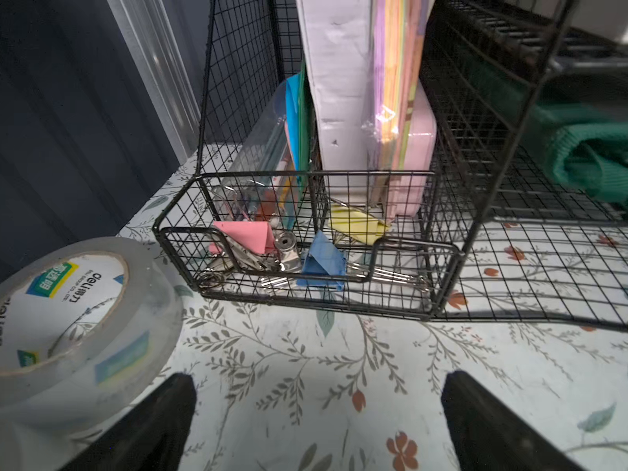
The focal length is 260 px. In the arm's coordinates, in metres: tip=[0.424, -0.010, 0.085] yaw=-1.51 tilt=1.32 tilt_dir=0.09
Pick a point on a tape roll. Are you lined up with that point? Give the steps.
Tape roll: pixel (57, 326)
Where the gripper would land if lowered vertically: (325, 442)
Error right in the image ~ -0.203 m
Error up in the image ~ 0.069 m
Image right, in the arm's axes = (cos(yaw), sin(yaw)) = (cos(-1.51), sin(-1.51)) = (0.061, -0.998)
Image up, in the arm's axes = (-sin(yaw), cos(yaw)) = (0.998, 0.061)
Move = error right * image right + error up * image up = -0.203 * (0.061, -0.998) + 0.069 * (0.998, 0.061) = (0.056, 0.207) m
Target = tip + move = (0.424, -0.010) + (0.056, 0.207) = (0.480, 0.197) m
Distance to move = sqrt(0.056**2 + 0.207**2) = 0.214 m
Lined up (within 0.02 m)? 0.214 >= 0.02, so no
